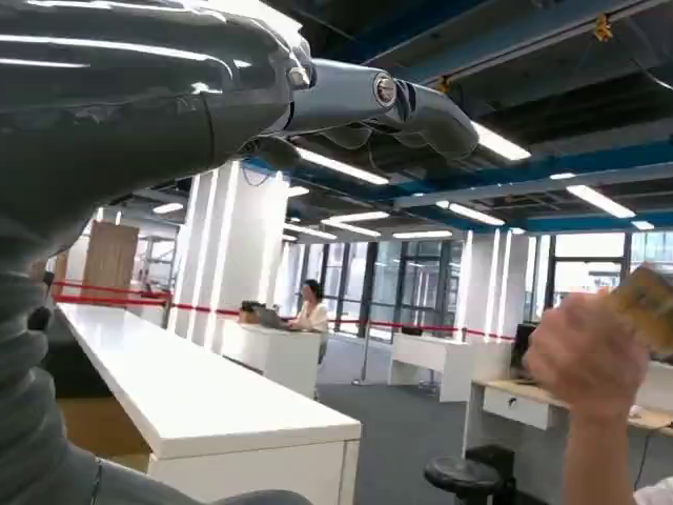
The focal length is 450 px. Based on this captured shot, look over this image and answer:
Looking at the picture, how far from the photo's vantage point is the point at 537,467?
229.5cm

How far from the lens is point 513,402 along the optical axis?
2.30m

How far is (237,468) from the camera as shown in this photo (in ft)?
1.26

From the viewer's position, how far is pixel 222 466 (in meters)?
0.38

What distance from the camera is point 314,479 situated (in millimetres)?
434

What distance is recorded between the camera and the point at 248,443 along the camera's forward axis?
1.272 ft

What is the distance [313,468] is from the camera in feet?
1.42
